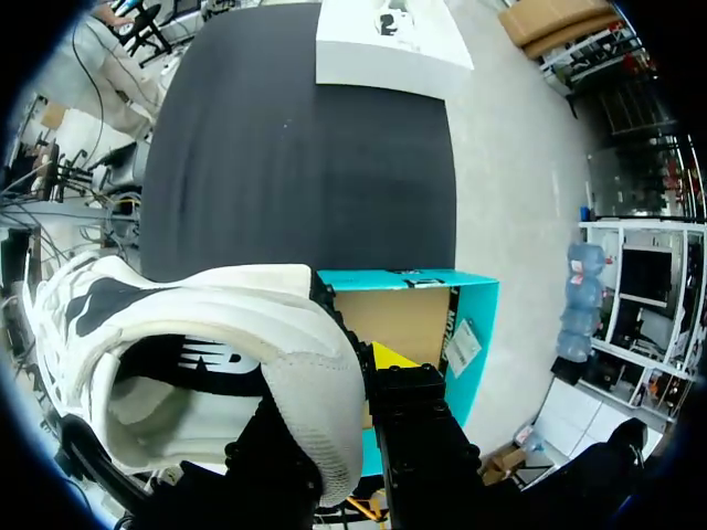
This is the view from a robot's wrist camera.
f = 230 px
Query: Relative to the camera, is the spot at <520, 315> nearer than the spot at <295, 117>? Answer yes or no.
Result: no
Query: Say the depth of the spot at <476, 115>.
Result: Measured from the camera, the spot at <476, 115> is 0.423m away.
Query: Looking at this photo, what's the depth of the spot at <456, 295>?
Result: The distance between the lens and the spot at <456, 295> is 0.442m.
